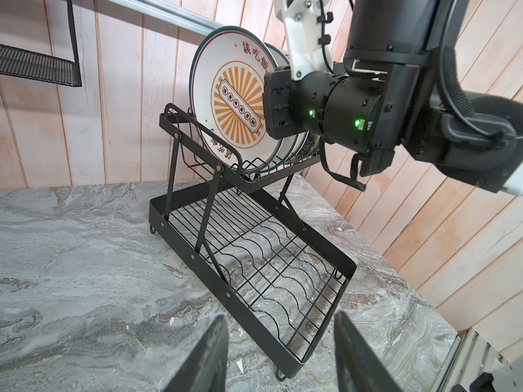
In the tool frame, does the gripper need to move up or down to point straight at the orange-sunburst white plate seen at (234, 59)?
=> up
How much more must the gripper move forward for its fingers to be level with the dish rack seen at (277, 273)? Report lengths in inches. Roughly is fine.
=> 13 inches
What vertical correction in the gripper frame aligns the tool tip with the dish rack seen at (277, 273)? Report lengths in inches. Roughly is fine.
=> down: 12 inches
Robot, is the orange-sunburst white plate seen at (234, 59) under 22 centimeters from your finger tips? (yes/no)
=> no
